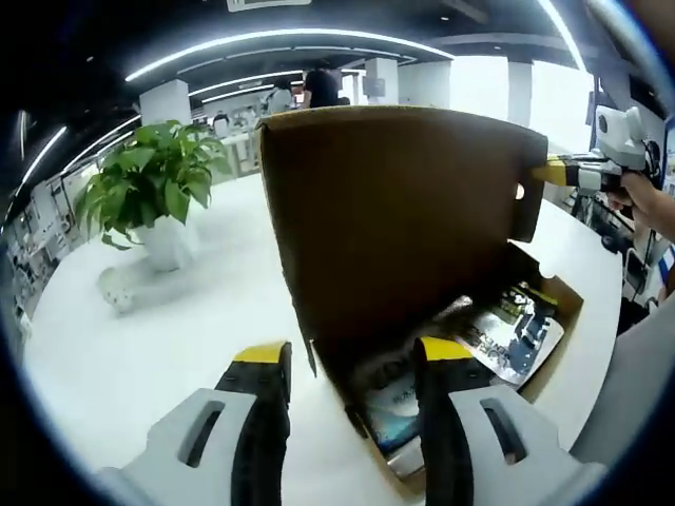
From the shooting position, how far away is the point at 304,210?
0.116 m

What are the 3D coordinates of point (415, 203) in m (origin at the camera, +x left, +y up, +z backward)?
(-0.047, 0.028, -0.149)

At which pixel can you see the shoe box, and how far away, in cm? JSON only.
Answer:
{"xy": [401, 200], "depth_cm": 14.3}

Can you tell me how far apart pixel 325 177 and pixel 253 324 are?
0.828 ft

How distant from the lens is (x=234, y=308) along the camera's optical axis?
0.304 m

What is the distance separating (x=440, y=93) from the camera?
14.236 ft

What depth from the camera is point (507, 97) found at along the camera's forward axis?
293.6 centimetres

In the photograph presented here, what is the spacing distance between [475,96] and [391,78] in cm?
257.7

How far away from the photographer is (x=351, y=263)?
148 mm

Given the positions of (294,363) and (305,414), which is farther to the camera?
(294,363)

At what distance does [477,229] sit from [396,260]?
0.347 feet

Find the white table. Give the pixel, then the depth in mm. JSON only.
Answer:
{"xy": [190, 348], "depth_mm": 236}

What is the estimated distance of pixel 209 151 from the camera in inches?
15.56

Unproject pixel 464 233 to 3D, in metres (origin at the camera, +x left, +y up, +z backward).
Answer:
(-0.112, 0.010, -0.192)

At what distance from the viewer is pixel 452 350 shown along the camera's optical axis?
0.091 meters

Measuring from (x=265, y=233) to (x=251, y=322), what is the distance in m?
0.237

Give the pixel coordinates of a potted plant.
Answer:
[148,195]

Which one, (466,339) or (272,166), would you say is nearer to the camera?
(272,166)

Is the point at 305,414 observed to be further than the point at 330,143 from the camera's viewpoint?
Yes

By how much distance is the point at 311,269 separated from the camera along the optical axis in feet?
0.449
